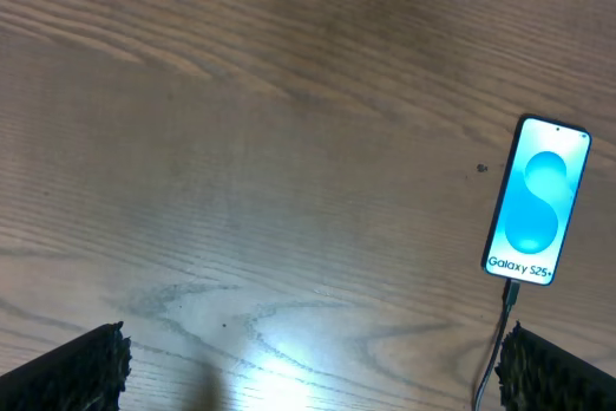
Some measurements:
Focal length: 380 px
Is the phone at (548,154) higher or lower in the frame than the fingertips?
higher
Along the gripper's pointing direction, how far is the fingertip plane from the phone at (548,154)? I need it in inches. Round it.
11
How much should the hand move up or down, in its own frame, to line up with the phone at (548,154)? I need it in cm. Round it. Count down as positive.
4
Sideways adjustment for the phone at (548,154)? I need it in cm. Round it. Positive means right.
23
